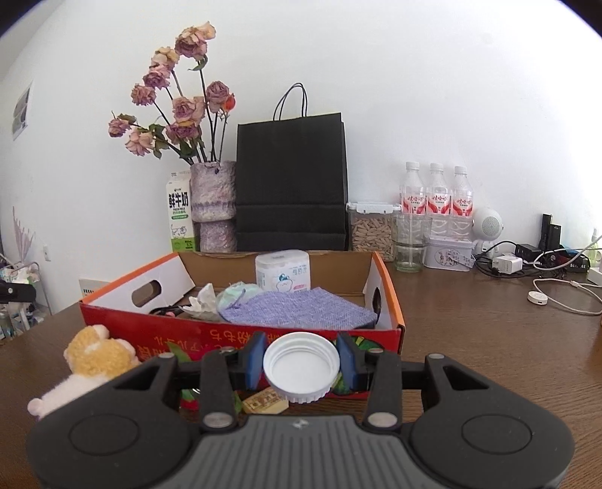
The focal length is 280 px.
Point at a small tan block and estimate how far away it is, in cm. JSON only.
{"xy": [265, 404], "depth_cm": 19.7}
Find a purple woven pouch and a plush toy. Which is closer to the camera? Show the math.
Purple woven pouch: at (301, 310), depth ≈ 29.4 cm
Plush toy: at (94, 361), depth ≈ 16.8 cm
Comparison: 16.8 < 29.4
Closer to the camera: plush toy
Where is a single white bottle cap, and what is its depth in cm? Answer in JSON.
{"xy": [301, 367], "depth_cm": 11.9}
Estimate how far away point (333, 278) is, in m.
0.415
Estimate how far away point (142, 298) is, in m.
0.349
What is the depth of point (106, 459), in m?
0.035
